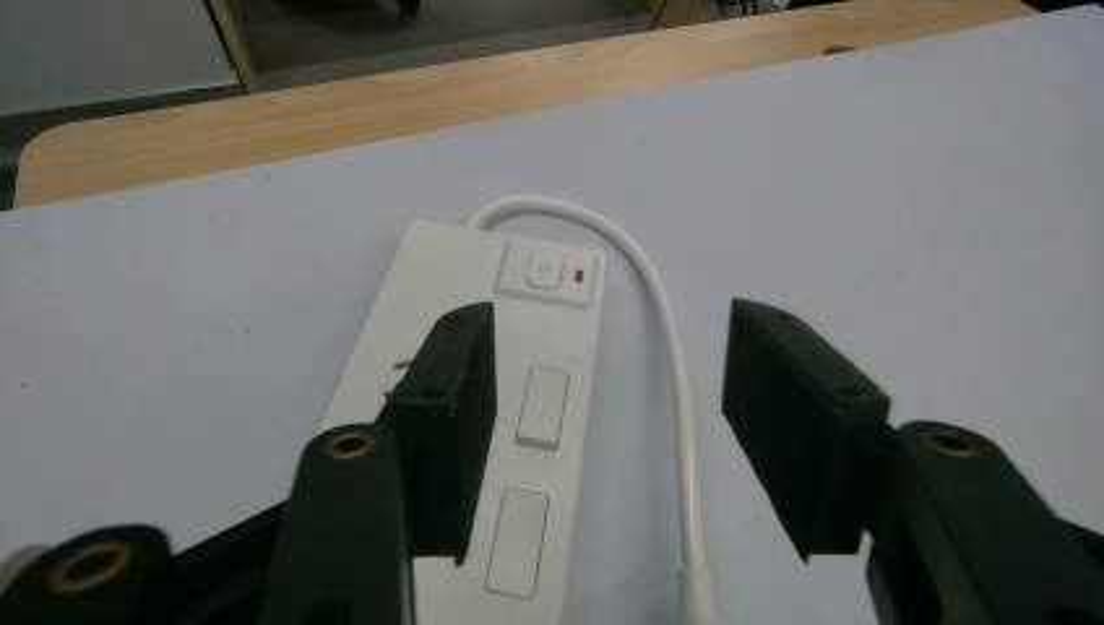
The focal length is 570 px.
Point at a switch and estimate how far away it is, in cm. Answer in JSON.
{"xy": [522, 514], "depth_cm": 17.0}
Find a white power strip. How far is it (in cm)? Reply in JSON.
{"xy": [456, 266], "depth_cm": 22.5}
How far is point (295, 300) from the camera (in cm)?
23.9
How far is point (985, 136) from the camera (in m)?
0.356
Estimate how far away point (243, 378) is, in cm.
21.6
